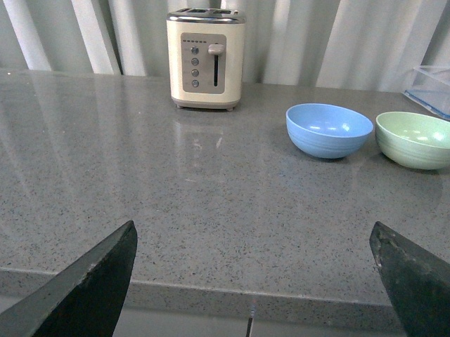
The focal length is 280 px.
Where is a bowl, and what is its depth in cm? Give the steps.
Position in the image: (313, 136)
Edge pixels: (287, 124), (366, 138)
Size in the image = sqrt((366 - 287)^2 + (138 - 124)^2) = 80 px
True size: about 11.3 cm
Distance from the camera = focal length * true size / size in the image = 280 * 11.3 / 80 = 39.5 cm
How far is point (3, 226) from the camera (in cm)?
29.4
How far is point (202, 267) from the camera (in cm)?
25.9
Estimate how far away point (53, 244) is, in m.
0.276
